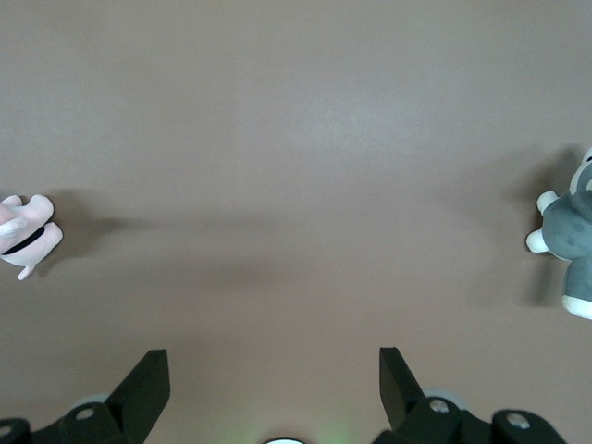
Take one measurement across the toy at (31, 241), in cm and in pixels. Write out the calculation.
Real size ~ 12.8 cm
Opposite edges: (31, 198), (31, 271)
Size in pixels = 271 - 198 = 73 px
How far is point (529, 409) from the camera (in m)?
0.70
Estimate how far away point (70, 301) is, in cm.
65.6
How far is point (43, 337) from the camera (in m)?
0.67
